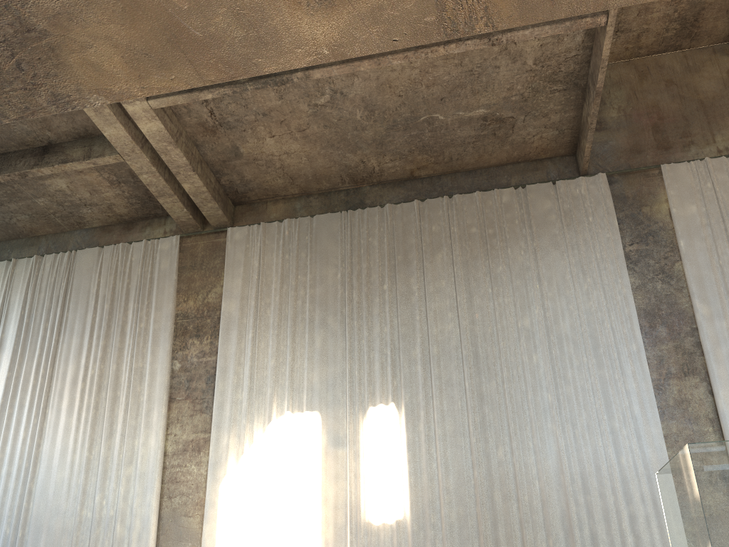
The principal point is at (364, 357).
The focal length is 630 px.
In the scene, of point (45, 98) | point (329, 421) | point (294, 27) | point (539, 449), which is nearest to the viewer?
point (294, 27)

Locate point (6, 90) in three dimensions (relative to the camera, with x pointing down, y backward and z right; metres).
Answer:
(-1.59, -3.70, -2.12)

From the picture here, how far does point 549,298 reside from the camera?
441 inches

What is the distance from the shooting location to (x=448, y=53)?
9501mm

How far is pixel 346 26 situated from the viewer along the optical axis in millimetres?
3367

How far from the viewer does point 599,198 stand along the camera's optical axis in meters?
11.8

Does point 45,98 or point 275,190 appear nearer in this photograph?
point 45,98

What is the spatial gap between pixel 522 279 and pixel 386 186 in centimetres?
361

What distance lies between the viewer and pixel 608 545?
9492 millimetres

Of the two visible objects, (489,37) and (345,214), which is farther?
(345,214)

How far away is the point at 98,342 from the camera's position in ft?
42.1

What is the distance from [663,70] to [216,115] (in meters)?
9.01

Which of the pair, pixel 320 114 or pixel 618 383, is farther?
pixel 320 114

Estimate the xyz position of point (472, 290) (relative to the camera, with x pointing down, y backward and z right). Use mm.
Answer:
(-1239, -11545, 1990)

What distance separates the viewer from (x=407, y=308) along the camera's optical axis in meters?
11.7

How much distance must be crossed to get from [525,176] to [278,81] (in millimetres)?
5307

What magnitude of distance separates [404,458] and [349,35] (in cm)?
809

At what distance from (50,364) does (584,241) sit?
1078 cm

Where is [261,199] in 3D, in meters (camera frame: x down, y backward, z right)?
(-3.42, -13.47, -2.22)

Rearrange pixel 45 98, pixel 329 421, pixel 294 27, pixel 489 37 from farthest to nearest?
pixel 329 421
pixel 489 37
pixel 45 98
pixel 294 27

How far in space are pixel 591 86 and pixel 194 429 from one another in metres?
9.25

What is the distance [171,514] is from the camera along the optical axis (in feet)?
36.9

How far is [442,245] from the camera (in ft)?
39.6
